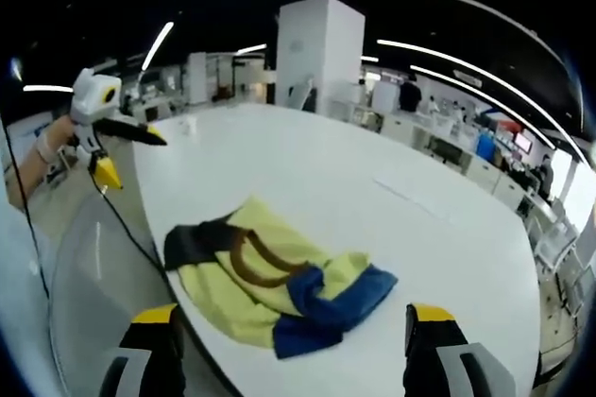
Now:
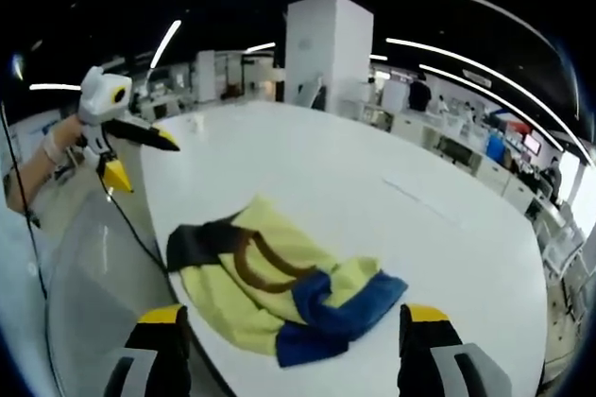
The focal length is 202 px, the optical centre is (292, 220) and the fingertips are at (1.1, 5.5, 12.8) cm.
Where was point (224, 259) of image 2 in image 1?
[220, 257]
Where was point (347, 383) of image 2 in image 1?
[343, 372]
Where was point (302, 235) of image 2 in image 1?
[295, 234]
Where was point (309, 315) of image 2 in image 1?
[304, 307]
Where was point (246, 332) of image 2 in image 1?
[243, 326]
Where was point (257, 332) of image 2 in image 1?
[255, 325]
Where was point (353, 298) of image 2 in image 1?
[345, 291]
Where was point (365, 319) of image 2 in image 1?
[357, 310]
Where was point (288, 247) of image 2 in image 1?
[282, 244]
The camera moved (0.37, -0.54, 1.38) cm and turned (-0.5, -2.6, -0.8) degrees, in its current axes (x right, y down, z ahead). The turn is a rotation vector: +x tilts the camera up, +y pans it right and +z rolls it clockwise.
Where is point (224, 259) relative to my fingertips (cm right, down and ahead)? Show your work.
Match in image 1: (220, 257)
Lens distortion: small
Without the rotation = (220, 257) rotated by (0.5, 2.6, 0.8) degrees = (230, 254)
Shift in x = 230 - 224 = 6 px, too small to triangulate
Depth by eye ≈ 29.5 cm
Right of the camera ≈ -10.6 cm
Down from the camera ≈ 6.0 cm
From the fingertips = (right, down, depth) - fingertips = (-10.6, 6.0, 29.5) - (1.1, 5.5, 12.8) = (-11.7, 0.5, 16.7) cm
Between the fingers? no
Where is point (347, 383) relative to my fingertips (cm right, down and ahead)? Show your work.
Match in image 1: (343, 372)
Lens distortion: too large to triangulate
Depth by eye ≈ 17.3 cm
Right of the camera ≈ 6.4 cm
Down from the camera ≈ 19.1 cm
From the fingertips = (right, down, depth) - fingertips = (6.4, 19.1, 17.3) - (1.1, 5.5, 12.8) = (5.3, 13.6, 4.5) cm
Between the fingers? no
